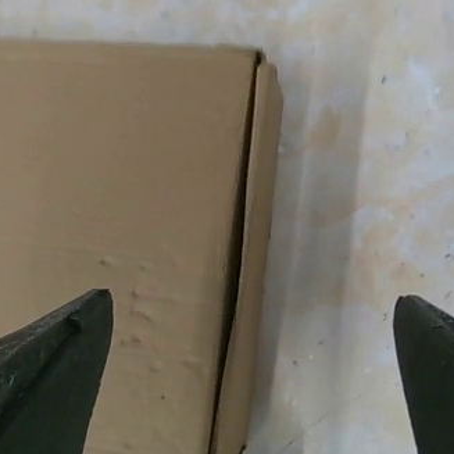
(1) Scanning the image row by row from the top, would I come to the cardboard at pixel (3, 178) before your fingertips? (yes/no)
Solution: yes
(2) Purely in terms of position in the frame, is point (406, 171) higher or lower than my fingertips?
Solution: higher
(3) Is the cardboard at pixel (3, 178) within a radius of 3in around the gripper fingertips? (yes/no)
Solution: no
